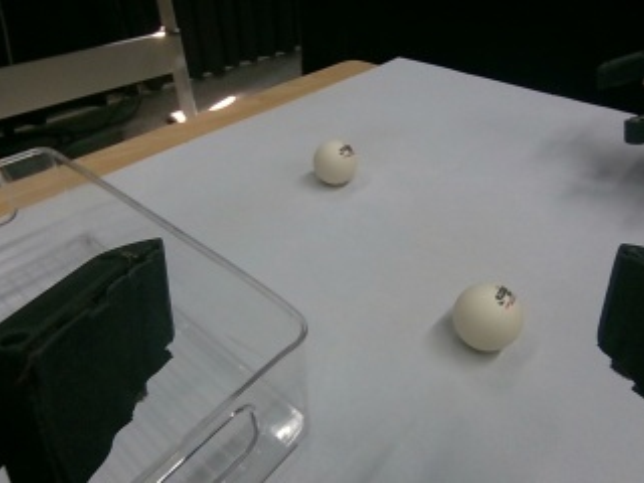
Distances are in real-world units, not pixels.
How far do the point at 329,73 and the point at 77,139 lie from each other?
157.0 centimetres

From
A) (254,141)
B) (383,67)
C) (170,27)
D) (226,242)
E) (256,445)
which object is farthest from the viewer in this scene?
(170,27)

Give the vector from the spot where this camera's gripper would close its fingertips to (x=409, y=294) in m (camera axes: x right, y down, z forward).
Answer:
(0.045, 0.029, 0.186)

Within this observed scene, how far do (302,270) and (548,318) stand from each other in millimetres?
170

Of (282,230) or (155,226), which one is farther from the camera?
(282,230)

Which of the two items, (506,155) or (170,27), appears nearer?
(506,155)

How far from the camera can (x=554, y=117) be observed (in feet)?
1.681

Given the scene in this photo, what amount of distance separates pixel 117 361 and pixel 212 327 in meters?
0.214

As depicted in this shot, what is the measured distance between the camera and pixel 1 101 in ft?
4.738

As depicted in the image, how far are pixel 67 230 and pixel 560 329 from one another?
0.378 meters

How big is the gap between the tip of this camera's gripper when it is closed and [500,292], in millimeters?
158

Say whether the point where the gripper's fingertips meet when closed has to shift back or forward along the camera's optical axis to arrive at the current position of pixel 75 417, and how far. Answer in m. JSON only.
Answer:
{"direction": "back", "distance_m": 0.049}

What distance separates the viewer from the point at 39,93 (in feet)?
4.942

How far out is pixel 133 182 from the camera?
0.424 meters

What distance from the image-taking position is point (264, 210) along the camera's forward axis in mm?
381

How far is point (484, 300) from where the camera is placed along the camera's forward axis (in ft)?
0.793

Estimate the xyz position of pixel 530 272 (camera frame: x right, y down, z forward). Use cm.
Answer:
(15.2, 2.3, 31.1)

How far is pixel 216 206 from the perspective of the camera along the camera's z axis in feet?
1.274

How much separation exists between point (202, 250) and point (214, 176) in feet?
0.733

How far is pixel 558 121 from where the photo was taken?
0.503m

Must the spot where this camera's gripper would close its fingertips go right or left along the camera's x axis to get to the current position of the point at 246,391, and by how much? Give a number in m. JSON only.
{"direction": "left", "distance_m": 0.043}

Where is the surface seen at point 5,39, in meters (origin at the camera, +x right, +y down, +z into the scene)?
(-1.045, -0.669, 1.491)

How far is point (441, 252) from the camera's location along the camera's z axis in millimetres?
333

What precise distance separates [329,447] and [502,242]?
0.689ft

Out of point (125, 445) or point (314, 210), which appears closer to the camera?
point (125, 445)

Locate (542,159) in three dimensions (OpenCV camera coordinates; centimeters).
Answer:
(22.7, -8.4, 43.7)

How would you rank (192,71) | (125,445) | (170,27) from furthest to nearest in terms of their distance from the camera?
1. (192,71)
2. (170,27)
3. (125,445)
